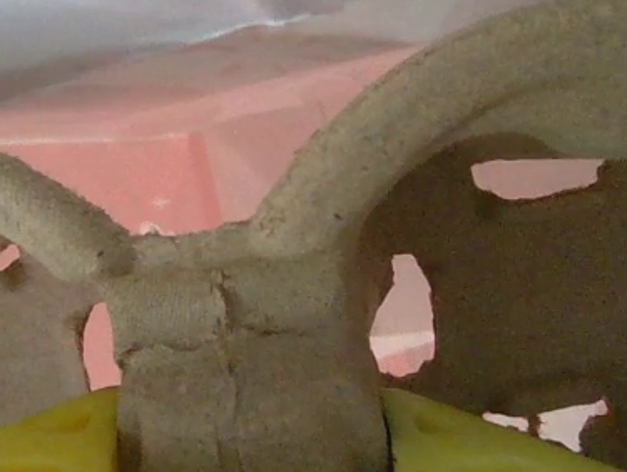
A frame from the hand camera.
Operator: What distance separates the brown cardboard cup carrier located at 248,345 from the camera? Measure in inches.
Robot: Around 3.0 in.
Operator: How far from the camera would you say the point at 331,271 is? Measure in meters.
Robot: Depth: 0.076 m.
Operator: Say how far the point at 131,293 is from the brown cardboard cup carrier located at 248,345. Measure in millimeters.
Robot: 14 mm or so.
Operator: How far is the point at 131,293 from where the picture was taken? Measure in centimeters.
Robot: It's about 7.3 cm away.
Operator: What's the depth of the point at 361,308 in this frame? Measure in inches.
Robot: Around 3.3 in.
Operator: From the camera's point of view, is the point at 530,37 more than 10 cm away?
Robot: no
